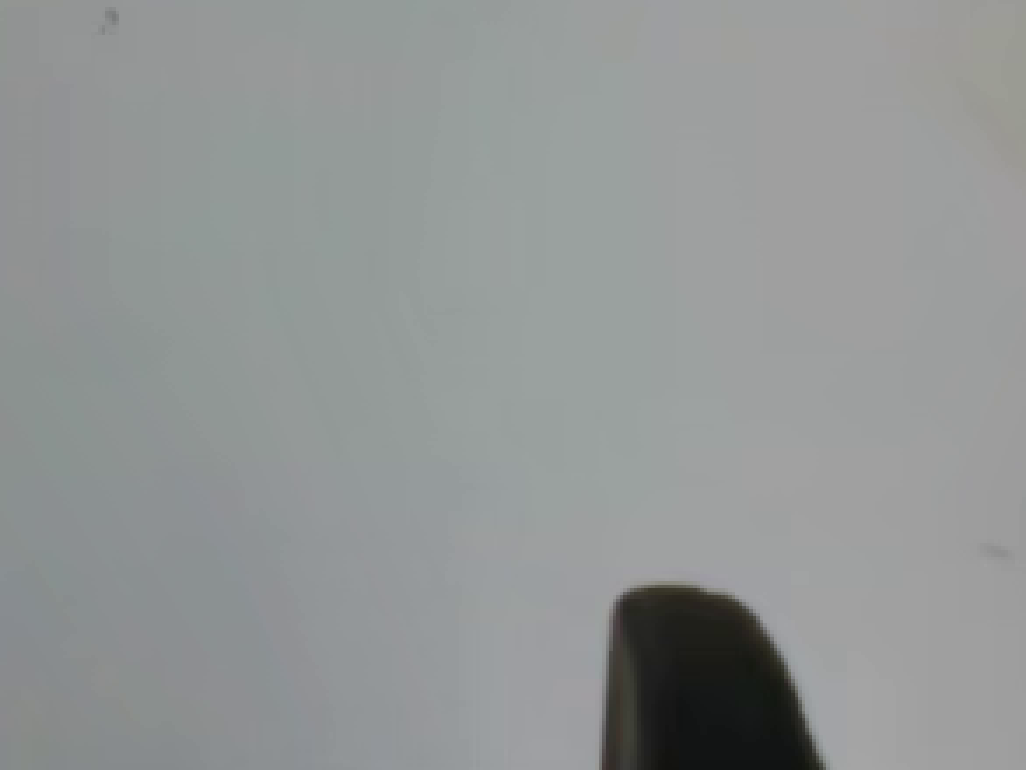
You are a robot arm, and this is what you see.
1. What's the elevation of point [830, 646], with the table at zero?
0.0 centimeters
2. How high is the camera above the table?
47.1 centimeters
